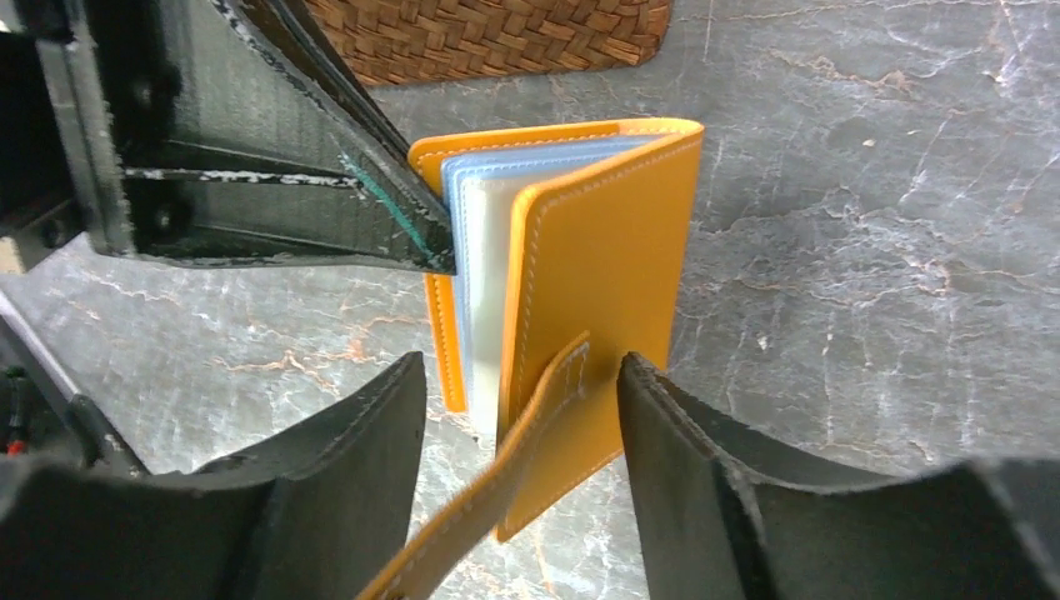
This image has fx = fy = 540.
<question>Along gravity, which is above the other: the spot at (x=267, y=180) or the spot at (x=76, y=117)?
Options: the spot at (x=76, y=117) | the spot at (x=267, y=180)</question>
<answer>the spot at (x=76, y=117)</answer>
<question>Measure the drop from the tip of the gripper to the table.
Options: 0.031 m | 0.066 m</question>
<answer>0.066 m</answer>
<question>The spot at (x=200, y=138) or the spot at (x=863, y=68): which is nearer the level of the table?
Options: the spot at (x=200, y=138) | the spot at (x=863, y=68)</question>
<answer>the spot at (x=863, y=68)</answer>
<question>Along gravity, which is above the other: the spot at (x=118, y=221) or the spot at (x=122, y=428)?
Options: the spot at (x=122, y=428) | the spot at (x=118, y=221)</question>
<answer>the spot at (x=118, y=221)</answer>
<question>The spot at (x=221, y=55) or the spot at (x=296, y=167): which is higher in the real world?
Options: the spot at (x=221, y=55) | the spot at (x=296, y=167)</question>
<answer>the spot at (x=221, y=55)</answer>
